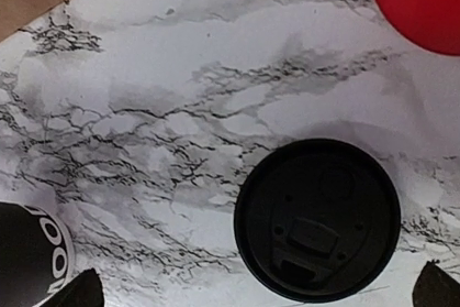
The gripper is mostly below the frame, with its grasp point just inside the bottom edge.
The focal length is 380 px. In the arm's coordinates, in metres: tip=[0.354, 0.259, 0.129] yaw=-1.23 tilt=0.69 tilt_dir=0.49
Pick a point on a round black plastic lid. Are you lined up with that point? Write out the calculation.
Round black plastic lid: at (316, 208)
Going straight down, the gripper lands at: (279, 248)
Gap right in the picture ≈ 0.018 m
Gap up in the picture ≈ 0.019 m
Picture right, in the arm's axes = (cos(yaw), sin(yaw)) = (cos(-1.23), sin(-1.23)) = (0.334, -0.942)
Picture up, in the arm's axes = (-sin(yaw), cos(yaw)) = (0.942, 0.334)
Move = gap right × picture right + gap up × picture up = 0.018 × (0.334, -0.942) + 0.019 × (0.942, 0.334) = (0.024, -0.011) m
Goal = tip + move = (0.354, 0.259) + (0.024, -0.011) = (0.378, 0.248) m
Distance to move = √(0.024² + (-0.011)²) = 0.026 m
Lined up (within 0.02 m)? 0.026 ≥ 0.02, so no
